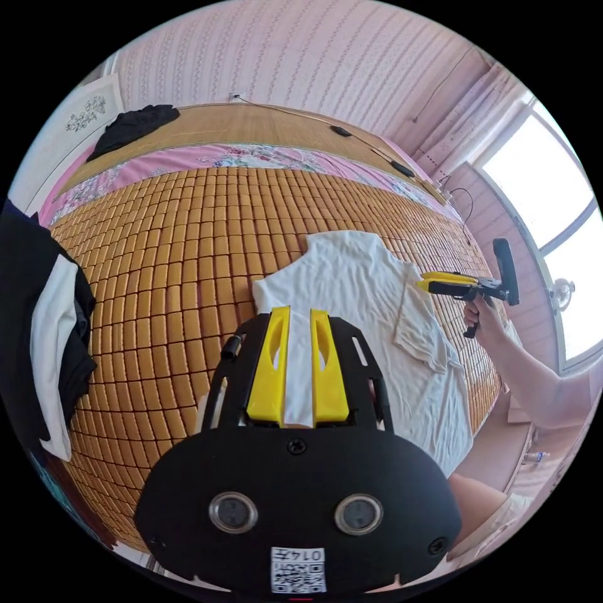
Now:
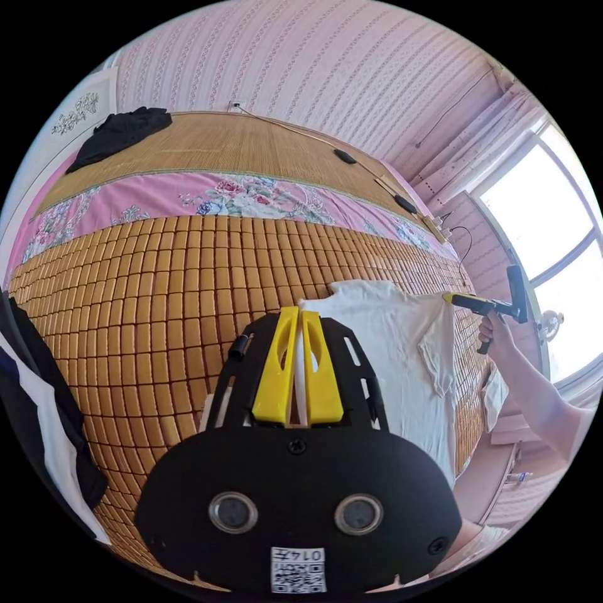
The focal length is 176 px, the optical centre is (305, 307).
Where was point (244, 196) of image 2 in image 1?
[249, 156]
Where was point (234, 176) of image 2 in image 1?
[240, 145]
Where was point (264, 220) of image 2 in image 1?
[266, 169]
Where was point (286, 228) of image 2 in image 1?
[284, 174]
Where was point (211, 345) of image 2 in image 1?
[219, 238]
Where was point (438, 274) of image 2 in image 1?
[437, 225]
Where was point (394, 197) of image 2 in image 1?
[390, 162]
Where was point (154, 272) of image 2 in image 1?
[178, 200]
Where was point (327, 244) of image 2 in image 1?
[320, 185]
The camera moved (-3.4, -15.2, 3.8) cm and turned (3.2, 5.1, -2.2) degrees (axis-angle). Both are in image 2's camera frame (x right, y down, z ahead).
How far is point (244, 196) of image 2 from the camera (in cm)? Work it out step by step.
Match in image 1: (249, 156)
Lens distortion: too large to triangulate
Estimated depth ≈ 33.7 cm
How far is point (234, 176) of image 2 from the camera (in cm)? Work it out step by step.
Match in image 1: (240, 145)
Lens distortion: too large to triangulate
Estimated depth ≈ 35.5 cm
